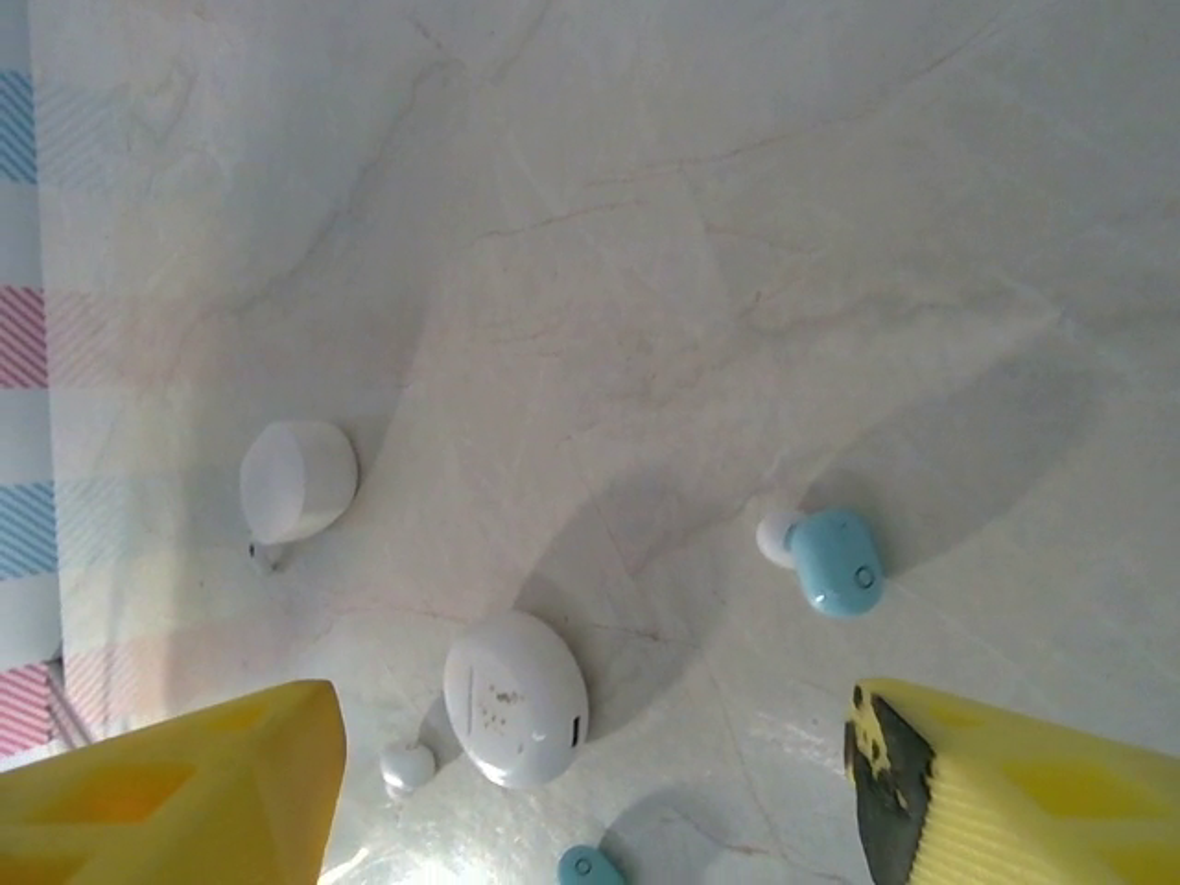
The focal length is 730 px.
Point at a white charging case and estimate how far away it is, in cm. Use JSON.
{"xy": [513, 686], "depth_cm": 19.5}
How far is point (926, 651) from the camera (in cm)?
14.2
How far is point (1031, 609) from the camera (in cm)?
12.9
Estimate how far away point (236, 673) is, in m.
0.37
